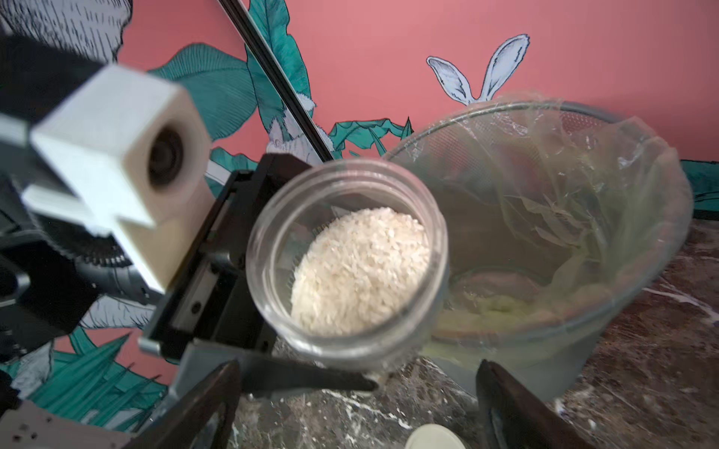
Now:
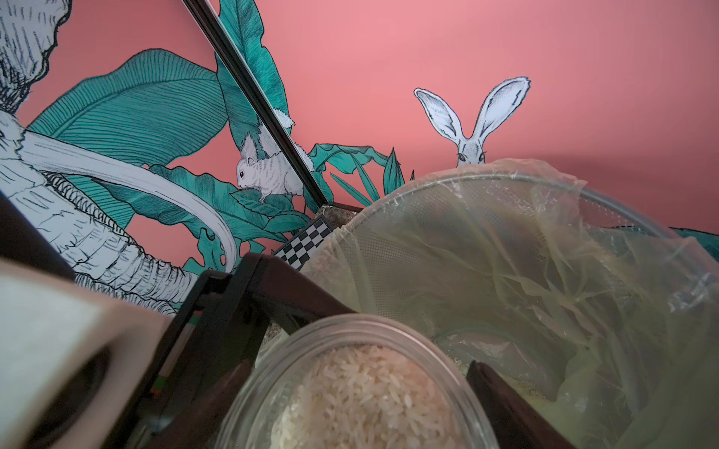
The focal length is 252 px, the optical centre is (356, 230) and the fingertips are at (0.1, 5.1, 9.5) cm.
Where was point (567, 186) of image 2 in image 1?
[552, 103]
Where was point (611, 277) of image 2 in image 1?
[587, 170]
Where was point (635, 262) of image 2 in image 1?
[600, 148]
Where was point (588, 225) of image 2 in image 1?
[570, 133]
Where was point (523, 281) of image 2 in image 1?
[524, 200]
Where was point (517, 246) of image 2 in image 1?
[518, 170]
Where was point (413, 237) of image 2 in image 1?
[430, 174]
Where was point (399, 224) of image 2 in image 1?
[418, 162]
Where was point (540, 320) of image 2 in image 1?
[541, 237]
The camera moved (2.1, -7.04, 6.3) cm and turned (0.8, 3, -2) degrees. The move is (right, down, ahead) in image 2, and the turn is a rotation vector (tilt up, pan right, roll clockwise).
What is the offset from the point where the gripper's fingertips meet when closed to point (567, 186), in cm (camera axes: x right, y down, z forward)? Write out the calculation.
In image 1: (552, 103)
Lens distortion: small, but non-square pixels can throw off triangulation
Estimated depth: about 18.7 cm
Right of the camera: about 15.7 cm
Down from the camera: about -3.1 cm
From the fingertips = (right, down, depth) - fingertips = (15.7, -3.1, 18.7) - (0.1, 5.1, 9.5) = (15.6, -8.2, 9.2) cm
Between the fingers? no
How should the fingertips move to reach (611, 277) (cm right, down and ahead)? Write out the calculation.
In image 1: (587, 170)
Lens distortion: small, but non-square pixels can throw off triangulation
Estimated depth: about 17.3 cm
Right of the camera: about 17.6 cm
Down from the camera: about 3.0 cm
From the fingertips = (right, down, depth) - fingertips = (17.6, 3.0, 17.3) - (0.1, 5.1, 9.5) = (17.5, -2.1, 7.8) cm
Between the fingers? no
